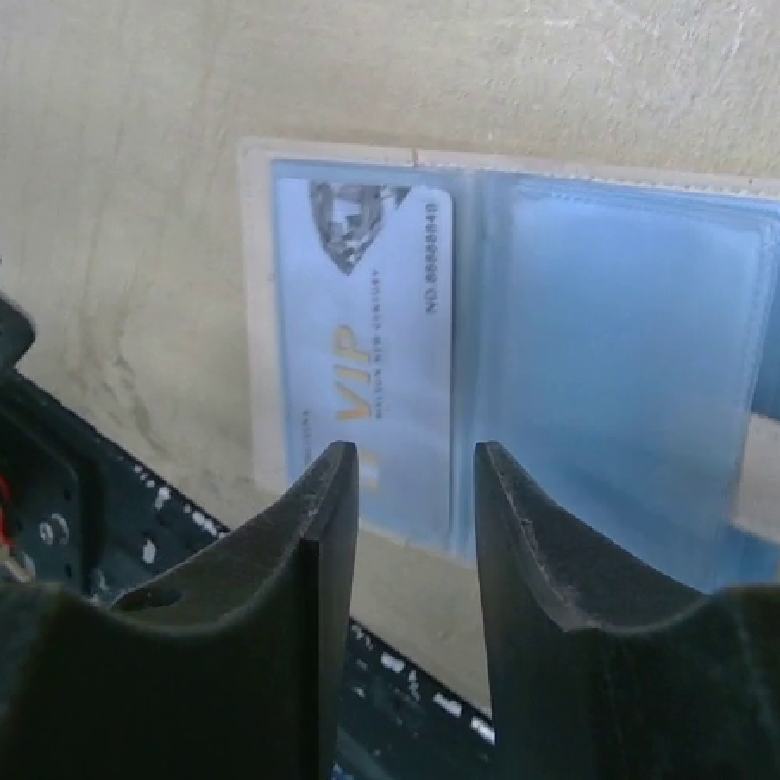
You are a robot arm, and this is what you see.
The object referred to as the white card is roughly 3.3 in long.
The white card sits 7.2 in from the camera.
